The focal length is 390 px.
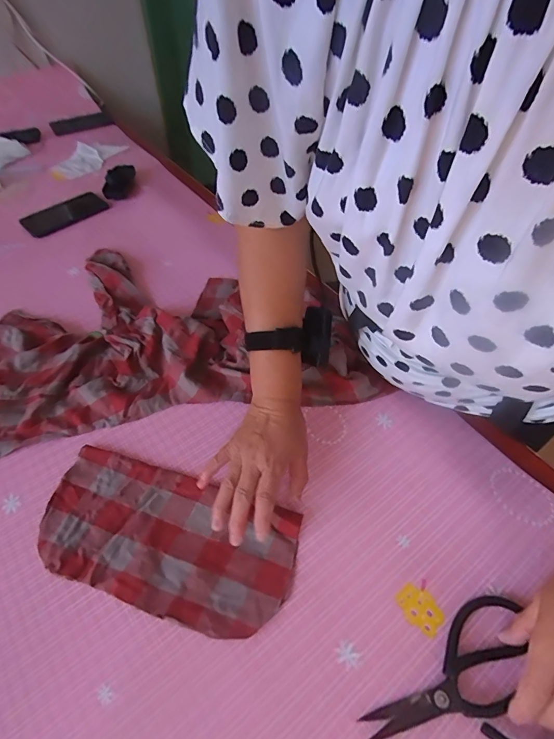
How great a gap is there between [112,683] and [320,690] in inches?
7.41

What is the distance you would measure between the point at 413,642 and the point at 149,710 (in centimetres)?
24.8

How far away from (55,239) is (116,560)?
0.663 metres

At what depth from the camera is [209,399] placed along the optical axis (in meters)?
0.541

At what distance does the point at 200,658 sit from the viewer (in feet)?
1.206

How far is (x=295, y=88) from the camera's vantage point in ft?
0.786

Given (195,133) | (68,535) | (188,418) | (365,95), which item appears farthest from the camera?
(188,418)

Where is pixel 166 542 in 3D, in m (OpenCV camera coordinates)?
(-0.119, 0.186, 0.421)

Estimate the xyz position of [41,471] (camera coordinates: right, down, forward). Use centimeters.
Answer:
(-28.4, 12.3, 47.3)

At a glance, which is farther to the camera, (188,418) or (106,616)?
(188,418)

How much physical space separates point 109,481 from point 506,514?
18.18 inches

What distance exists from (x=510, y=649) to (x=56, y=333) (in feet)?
2.217

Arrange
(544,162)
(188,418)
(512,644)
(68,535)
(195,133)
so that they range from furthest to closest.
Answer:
(188,418) > (68,535) > (512,644) > (195,133) > (544,162)

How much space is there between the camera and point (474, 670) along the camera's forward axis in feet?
1.204

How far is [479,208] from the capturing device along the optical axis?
200 millimetres

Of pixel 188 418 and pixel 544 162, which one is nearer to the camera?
pixel 544 162

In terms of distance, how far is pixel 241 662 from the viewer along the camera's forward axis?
1.208 ft

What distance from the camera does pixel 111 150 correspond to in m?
1.068

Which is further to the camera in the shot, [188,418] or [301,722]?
[188,418]

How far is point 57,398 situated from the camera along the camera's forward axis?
0.534m

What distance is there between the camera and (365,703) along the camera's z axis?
34.9 centimetres

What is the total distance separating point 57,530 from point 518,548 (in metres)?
0.504

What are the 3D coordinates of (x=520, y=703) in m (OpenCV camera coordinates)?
(0.199, 0.273, 0.320)
